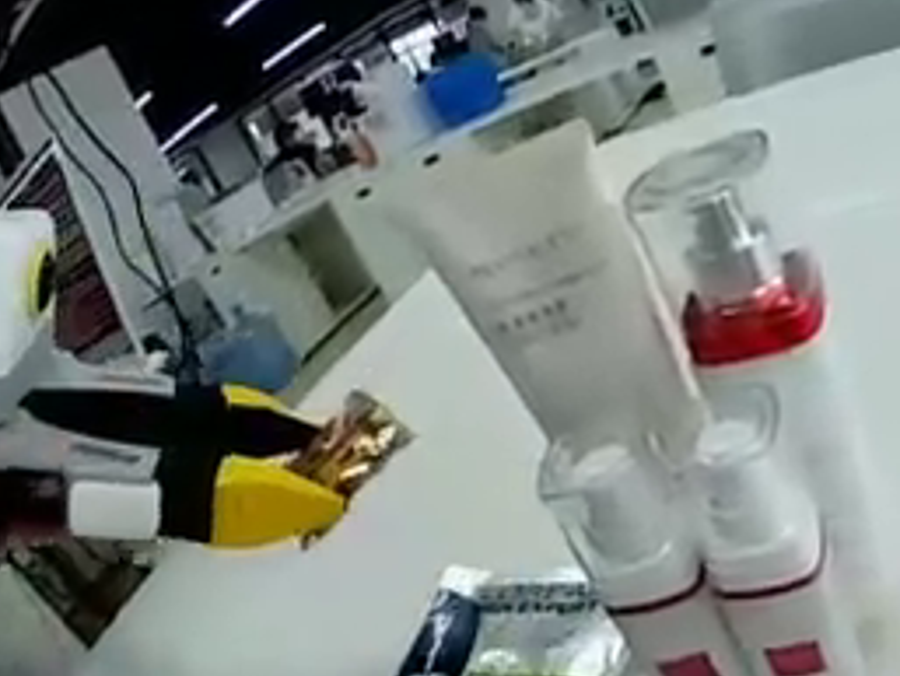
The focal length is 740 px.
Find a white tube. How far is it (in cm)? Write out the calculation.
Position in the image: (523, 236)
Edge pixels: (484, 339), (646, 271)
Size in pixels = √((646 − 484)² + (339 − 271)²) = 176 px
True size ≈ 5.0 cm
Distance = focal length × true size ÷ size in pixels = 740 × 5.0 ÷ 176 = 21.0 cm
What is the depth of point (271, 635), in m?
0.398
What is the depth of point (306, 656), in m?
0.366
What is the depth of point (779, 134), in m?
0.772
